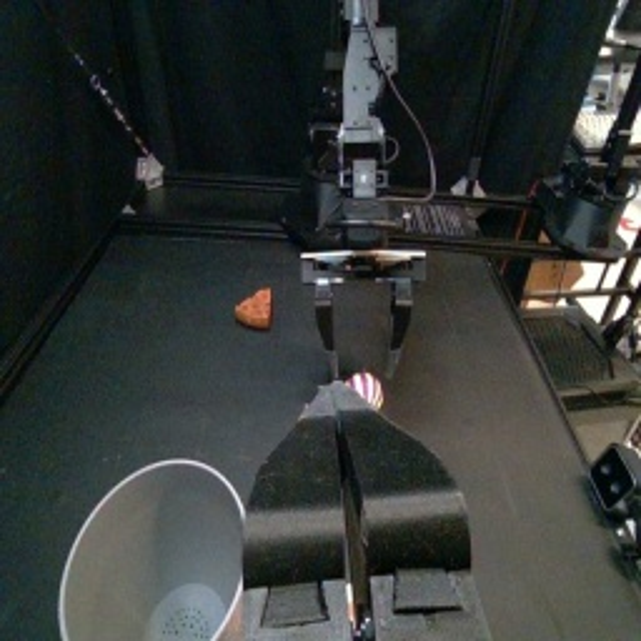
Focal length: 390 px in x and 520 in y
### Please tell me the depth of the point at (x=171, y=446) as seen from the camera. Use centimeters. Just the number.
42.1

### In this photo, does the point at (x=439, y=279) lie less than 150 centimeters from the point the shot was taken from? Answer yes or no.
Yes

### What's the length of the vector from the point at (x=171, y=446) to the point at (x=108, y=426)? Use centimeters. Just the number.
7.8

